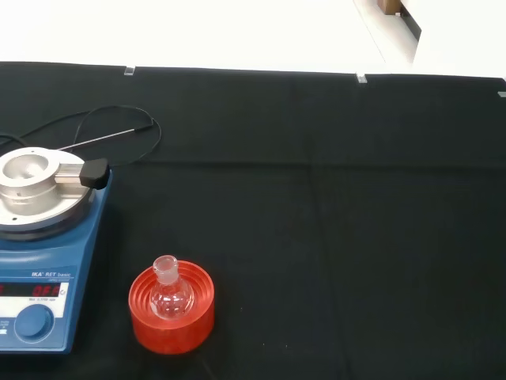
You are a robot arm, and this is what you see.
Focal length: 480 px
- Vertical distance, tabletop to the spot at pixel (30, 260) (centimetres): 5.6
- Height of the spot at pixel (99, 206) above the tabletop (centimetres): 5.5
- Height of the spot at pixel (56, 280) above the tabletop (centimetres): 5.0
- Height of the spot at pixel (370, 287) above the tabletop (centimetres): 0.0
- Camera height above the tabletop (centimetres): 49.3
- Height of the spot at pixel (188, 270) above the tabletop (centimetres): 4.3
